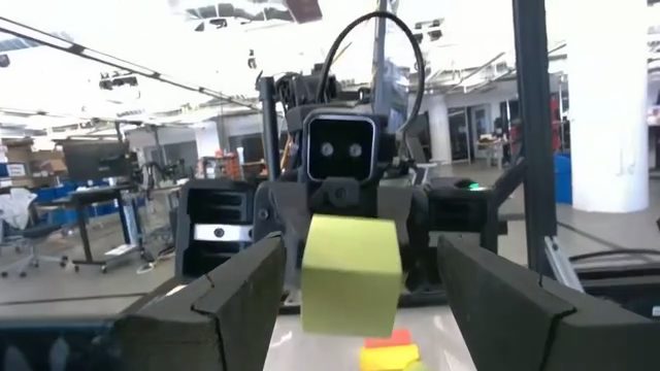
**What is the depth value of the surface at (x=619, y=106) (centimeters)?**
roughly 343.9cm

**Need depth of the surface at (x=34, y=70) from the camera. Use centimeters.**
roughly 426.9cm

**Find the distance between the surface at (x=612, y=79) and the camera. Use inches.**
roughly 134.9in

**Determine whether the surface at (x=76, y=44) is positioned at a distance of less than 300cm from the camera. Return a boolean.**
false

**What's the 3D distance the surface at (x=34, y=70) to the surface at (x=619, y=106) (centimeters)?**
roughly 691.9cm

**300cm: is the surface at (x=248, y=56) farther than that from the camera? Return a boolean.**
true

